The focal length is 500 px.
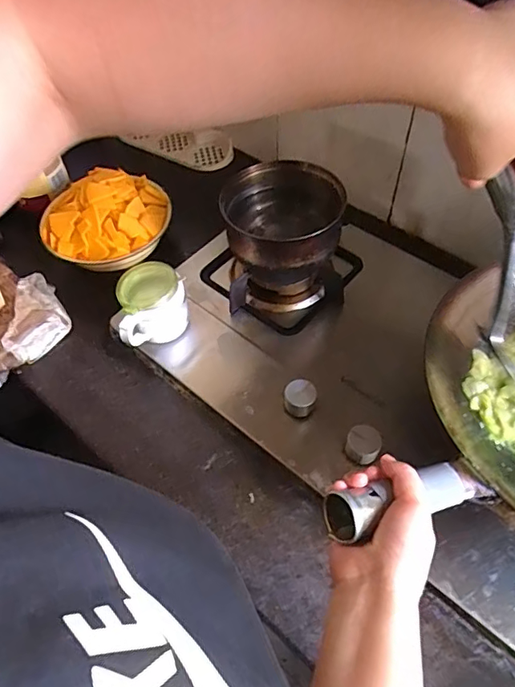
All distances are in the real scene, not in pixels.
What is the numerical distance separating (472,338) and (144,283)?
0.428 metres

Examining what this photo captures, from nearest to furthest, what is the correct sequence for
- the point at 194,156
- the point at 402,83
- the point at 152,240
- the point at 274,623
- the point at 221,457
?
the point at 402,83 < the point at 274,623 < the point at 221,457 < the point at 152,240 < the point at 194,156

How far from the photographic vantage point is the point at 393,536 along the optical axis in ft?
1.059

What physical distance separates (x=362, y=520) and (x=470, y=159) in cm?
23.5

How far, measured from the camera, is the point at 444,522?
1.806ft

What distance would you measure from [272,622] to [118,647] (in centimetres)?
38.6

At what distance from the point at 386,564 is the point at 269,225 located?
530 millimetres

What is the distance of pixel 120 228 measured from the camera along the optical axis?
30.07 inches

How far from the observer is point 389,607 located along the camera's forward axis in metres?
0.294

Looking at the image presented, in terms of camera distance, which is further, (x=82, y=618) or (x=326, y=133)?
(x=326, y=133)

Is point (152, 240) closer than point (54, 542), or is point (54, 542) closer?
point (54, 542)

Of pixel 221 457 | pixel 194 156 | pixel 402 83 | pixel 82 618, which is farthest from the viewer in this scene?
pixel 194 156

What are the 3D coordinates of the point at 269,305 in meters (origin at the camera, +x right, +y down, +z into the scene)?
(0.019, -0.058, 0.765)

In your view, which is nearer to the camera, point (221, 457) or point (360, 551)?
point (360, 551)

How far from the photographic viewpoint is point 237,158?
3.202ft

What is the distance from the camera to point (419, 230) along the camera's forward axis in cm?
82.0

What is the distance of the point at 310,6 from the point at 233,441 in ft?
1.646

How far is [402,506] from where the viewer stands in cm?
33.8

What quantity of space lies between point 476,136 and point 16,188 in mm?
231

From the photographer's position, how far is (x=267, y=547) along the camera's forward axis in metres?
0.561

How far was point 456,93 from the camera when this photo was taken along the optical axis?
231 millimetres

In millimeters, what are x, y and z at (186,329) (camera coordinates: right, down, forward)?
(-102, -20, 715)

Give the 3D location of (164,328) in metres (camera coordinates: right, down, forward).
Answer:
(-0.129, -0.021, 0.694)
